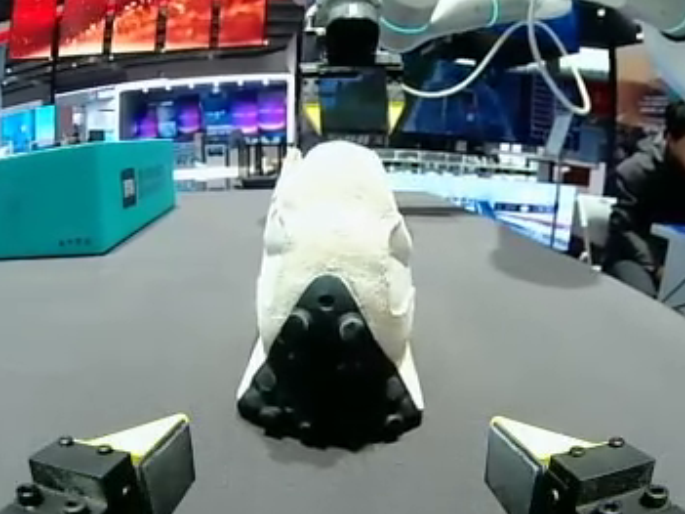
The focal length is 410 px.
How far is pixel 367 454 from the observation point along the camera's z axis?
16.6 centimetres

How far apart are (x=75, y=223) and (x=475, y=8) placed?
0.743 metres

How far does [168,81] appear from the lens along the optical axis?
5.465 m

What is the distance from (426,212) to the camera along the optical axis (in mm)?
787

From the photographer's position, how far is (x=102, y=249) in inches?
18.00

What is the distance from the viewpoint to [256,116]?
609.5 cm

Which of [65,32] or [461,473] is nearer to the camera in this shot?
[461,473]

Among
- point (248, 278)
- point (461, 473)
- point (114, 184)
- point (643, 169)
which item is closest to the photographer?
point (461, 473)

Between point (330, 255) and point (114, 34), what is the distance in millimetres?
6601

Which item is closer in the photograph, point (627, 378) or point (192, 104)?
point (627, 378)

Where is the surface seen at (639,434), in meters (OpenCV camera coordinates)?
(0.153, 0.090, 0.158)

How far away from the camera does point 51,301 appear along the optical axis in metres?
0.312

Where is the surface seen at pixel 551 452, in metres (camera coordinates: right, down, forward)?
(0.042, 0.039, 0.069)

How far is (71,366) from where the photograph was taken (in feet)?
0.711

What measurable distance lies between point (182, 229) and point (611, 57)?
5.446 meters

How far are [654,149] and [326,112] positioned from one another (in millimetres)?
1399

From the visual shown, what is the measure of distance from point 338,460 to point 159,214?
2.113 ft

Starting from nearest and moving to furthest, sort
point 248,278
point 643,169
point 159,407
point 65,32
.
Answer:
point 159,407, point 248,278, point 643,169, point 65,32

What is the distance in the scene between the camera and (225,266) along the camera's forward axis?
0.425 meters

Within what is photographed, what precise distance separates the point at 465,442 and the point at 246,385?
110 mm

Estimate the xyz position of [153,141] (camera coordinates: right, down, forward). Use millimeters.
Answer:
(-323, -199, 636)

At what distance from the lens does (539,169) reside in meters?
2.674
